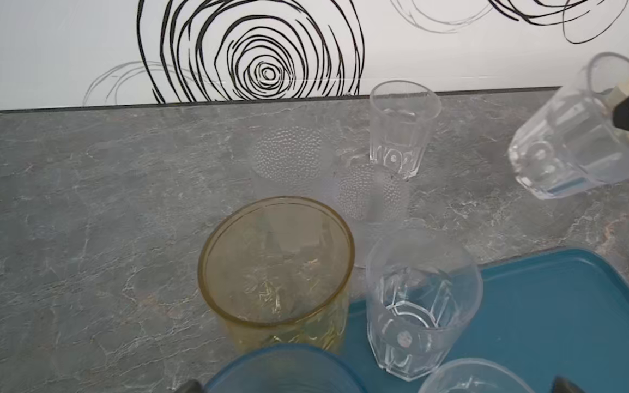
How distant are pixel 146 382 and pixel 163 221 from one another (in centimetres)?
15.4

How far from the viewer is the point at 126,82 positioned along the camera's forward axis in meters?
0.576

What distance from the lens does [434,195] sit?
1.415 feet

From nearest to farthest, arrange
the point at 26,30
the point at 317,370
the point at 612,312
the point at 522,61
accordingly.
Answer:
the point at 317,370 → the point at 612,312 → the point at 26,30 → the point at 522,61

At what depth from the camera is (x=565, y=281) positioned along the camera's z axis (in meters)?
0.341

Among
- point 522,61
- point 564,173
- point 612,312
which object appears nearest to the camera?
point 564,173

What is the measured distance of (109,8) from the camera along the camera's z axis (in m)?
0.517

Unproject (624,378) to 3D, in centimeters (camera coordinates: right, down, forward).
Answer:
(27.0, 14.9, 27.8)

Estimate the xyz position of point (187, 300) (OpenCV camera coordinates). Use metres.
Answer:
(-0.109, 0.087, 0.356)

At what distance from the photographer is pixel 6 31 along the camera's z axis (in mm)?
527

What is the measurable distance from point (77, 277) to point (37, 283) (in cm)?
3.0

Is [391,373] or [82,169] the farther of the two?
[82,169]

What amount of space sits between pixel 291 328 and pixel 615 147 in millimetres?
248

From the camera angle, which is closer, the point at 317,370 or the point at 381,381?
the point at 317,370

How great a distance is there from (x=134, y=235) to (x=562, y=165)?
0.404 meters

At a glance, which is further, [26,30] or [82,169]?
[26,30]

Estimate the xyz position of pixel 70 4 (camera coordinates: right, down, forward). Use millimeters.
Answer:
(-294, -224, 511)

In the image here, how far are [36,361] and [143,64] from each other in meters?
0.375

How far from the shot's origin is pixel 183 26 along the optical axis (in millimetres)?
537

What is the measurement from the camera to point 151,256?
38.9 centimetres

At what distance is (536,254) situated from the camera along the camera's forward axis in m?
0.354

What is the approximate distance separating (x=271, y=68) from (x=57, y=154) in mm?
283

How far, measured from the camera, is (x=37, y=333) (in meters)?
0.344
